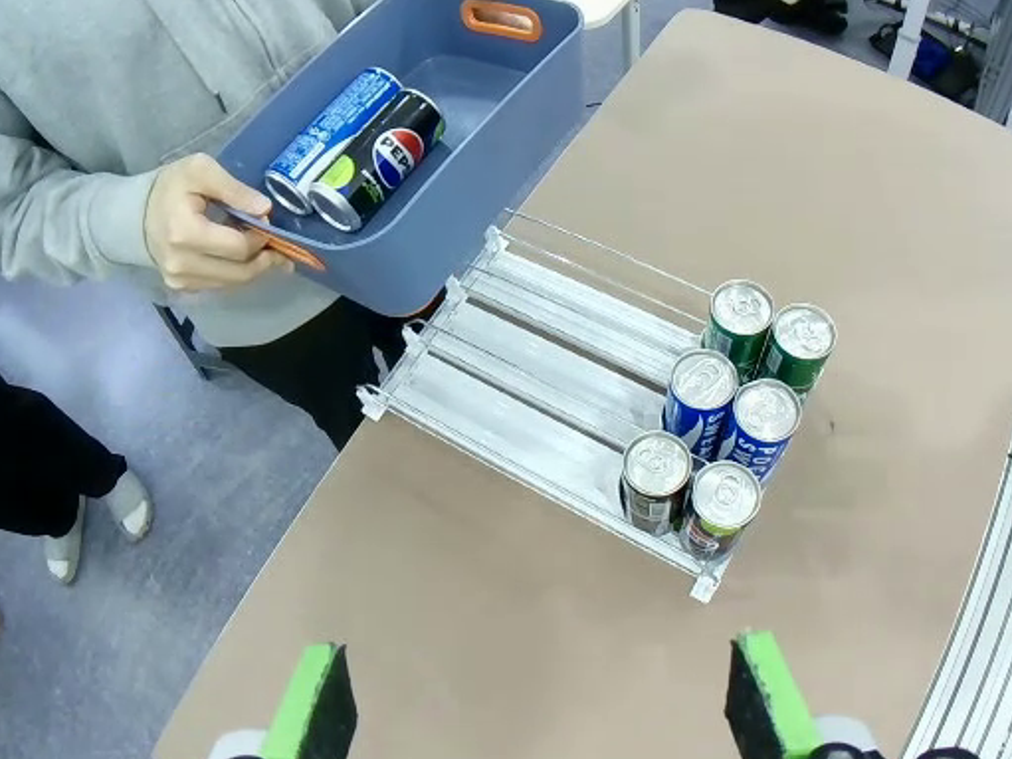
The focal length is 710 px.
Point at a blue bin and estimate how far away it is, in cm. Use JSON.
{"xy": [412, 246], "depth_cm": 46.3}
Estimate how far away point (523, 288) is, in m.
0.735
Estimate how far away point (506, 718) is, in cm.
57.5
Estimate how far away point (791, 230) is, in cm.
74.2
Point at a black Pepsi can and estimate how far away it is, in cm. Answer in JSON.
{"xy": [351, 191], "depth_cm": 49.1}
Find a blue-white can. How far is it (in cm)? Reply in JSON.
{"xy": [311, 151], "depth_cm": 49.5}
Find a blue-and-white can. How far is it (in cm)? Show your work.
Location: (704, 379)
Edge pixels: (668, 392), (730, 412)
Apparent size = sqrt((730 - 668)^2 + (412 - 392)^2) = 65 px
Actual size: about 5.0 cm
Distance = focal length * actual size / apparent size = 710 * 5.0 / 65 = 54.6 cm
